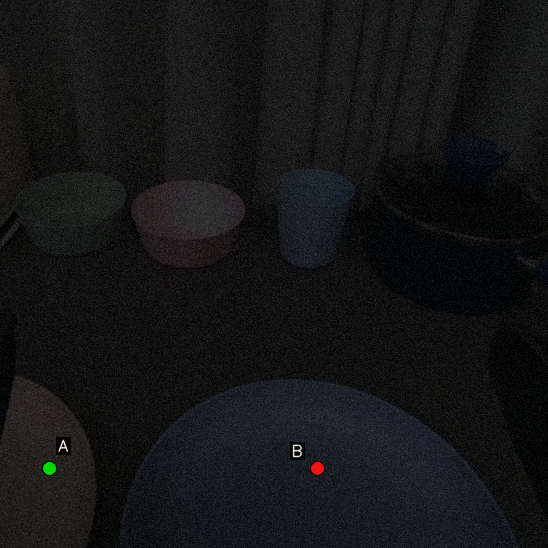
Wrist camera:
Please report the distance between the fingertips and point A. Distance from the claw tips to point A is estimated at 32.0 cm.
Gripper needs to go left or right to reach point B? Aligning the TCP with point B requires a shift to the right.
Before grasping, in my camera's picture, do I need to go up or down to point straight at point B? Per the wrist feed, pointing the jaws at point B needs a move down.
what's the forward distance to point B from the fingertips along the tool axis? The fingertips would draw even with point B after a forward move of 16.9 cm.
